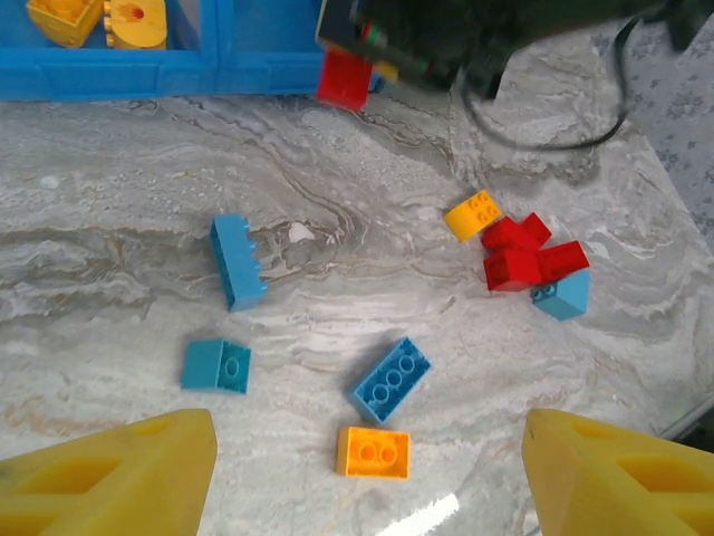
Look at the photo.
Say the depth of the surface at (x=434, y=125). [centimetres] 47.5 cm
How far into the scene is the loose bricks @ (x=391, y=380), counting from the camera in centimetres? 33.7 cm
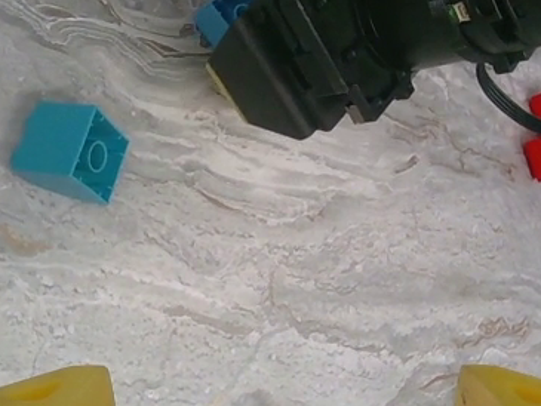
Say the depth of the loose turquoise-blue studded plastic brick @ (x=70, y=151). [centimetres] 22.6 cm
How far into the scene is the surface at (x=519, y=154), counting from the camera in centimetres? 43.1 cm
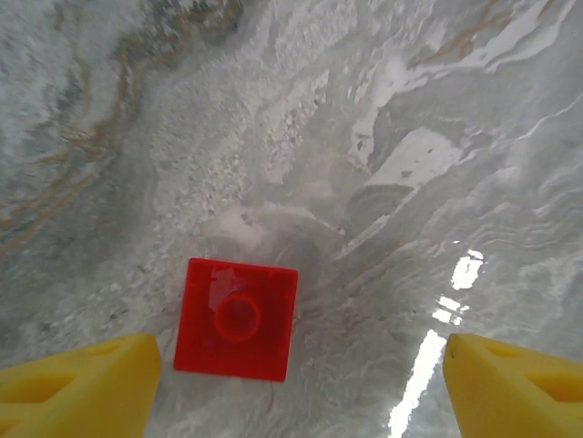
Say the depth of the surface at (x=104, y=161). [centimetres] 12.7 cm
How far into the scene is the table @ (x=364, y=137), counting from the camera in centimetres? 13.3 cm
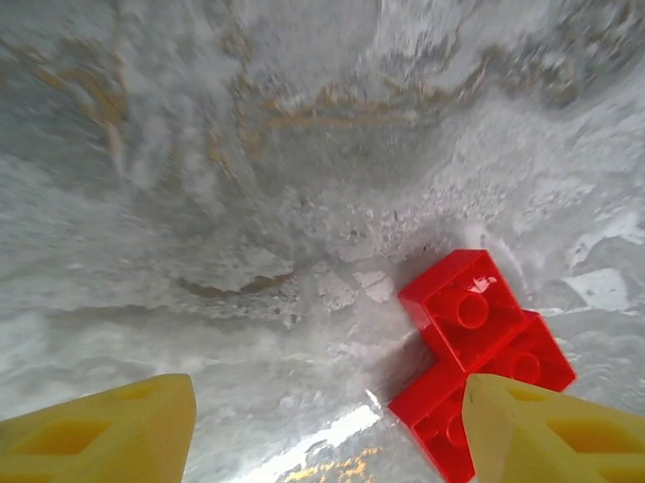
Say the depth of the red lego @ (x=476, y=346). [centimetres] 14.8 cm
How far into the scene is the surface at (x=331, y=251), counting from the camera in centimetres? 15.7 cm
